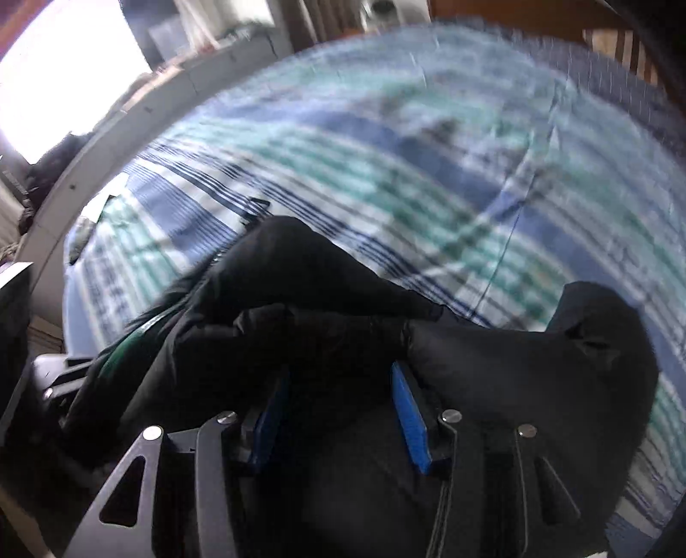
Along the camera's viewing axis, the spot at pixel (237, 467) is 6 cm out.
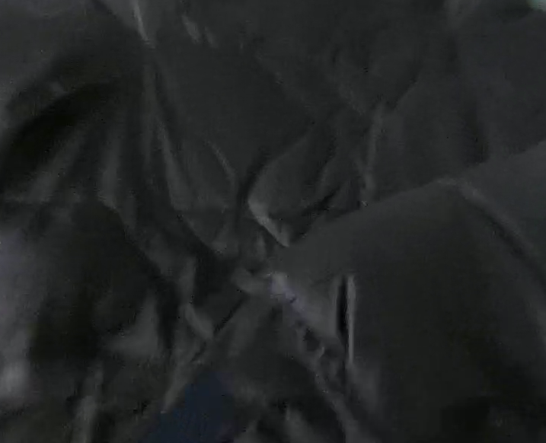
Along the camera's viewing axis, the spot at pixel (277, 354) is 17 cm out.
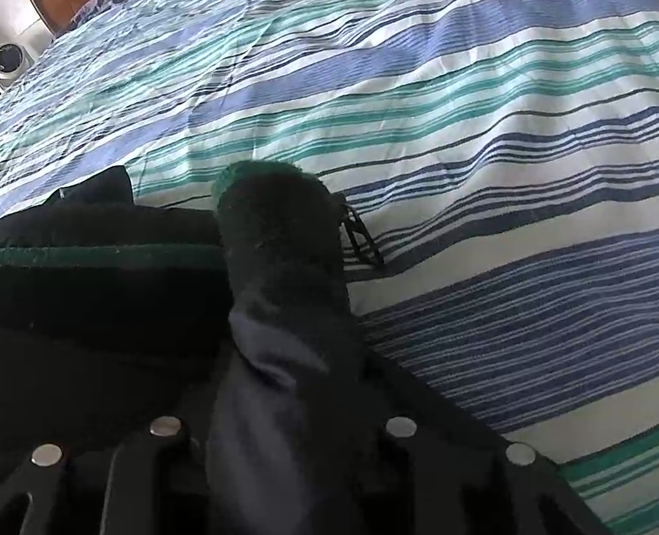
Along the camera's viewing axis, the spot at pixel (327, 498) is 7 cm out.
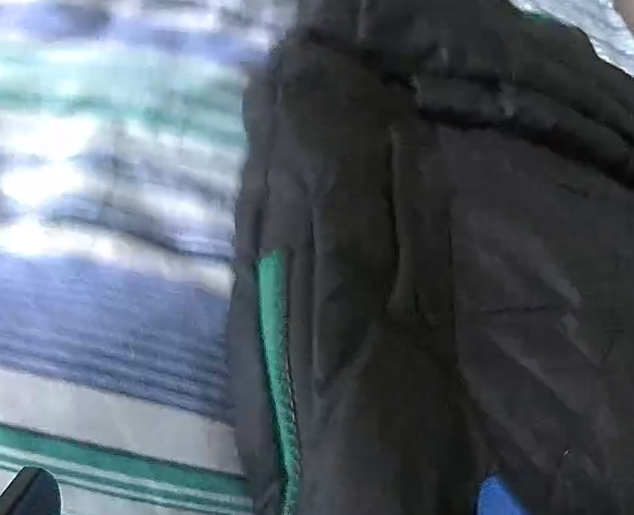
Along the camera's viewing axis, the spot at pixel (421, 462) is 11 cm out.
